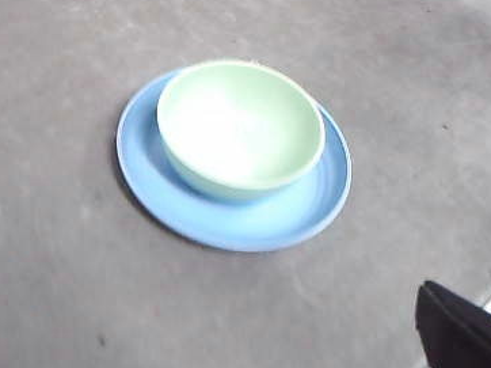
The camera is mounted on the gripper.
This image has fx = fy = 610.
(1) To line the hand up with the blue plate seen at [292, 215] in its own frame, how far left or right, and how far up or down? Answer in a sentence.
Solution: Move 8.1 cm right and 15.1 cm down.
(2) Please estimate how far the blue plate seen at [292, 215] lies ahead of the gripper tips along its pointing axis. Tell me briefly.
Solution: 34.7 cm along the approach axis.
